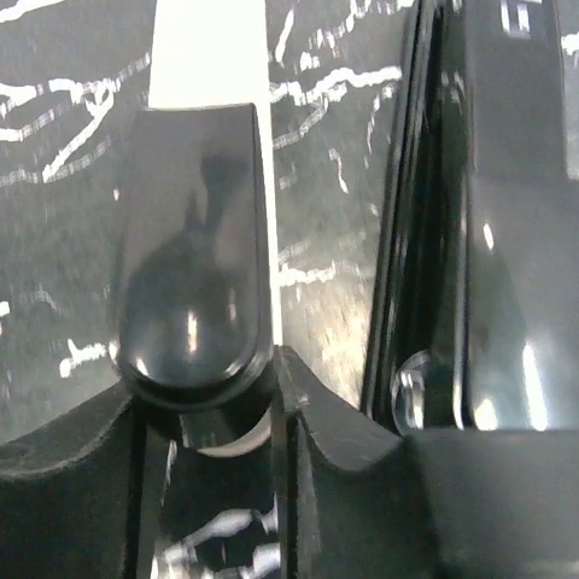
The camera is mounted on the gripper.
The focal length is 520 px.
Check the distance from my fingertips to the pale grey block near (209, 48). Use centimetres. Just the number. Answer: 8.3
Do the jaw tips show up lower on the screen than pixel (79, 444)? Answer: no
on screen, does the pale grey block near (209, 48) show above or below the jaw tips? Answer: above
